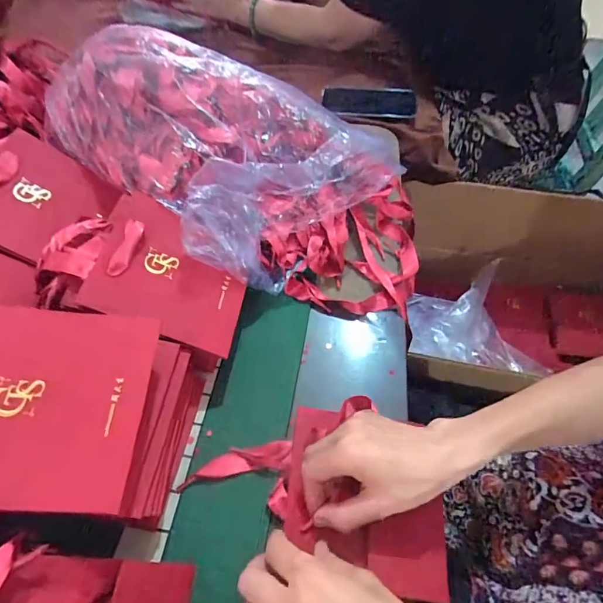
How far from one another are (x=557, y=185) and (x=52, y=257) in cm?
95.9

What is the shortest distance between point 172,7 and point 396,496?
3.500 feet

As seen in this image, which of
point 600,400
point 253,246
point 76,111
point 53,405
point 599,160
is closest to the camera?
point 53,405

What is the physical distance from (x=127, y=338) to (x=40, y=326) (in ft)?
0.21

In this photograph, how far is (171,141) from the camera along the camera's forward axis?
41.9 cm

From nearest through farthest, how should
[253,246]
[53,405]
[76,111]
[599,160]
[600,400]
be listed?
[53,405], [600,400], [253,246], [76,111], [599,160]

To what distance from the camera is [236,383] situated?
43.2cm

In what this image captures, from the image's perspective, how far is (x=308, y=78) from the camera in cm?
74.7

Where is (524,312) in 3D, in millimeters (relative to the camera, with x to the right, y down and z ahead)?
(466, 24, 850)

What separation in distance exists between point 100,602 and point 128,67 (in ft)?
1.61

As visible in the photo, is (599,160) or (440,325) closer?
(440,325)

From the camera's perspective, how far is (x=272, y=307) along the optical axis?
1.502 feet

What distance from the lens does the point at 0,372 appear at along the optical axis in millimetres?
295

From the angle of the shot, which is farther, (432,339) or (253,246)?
(432,339)

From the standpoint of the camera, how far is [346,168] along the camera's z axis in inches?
17.21

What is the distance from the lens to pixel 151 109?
422 mm

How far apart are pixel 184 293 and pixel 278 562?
243 millimetres

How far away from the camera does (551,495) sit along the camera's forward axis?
0.42 meters

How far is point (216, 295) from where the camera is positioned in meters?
0.41

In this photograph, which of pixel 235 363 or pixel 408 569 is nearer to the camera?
pixel 408 569

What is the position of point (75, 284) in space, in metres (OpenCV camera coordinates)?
(-0.197, -0.015, 0.354)

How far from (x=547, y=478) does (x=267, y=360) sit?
0.32 metres

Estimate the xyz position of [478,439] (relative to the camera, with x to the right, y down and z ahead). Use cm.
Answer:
(14.0, 10.9, 32.1)
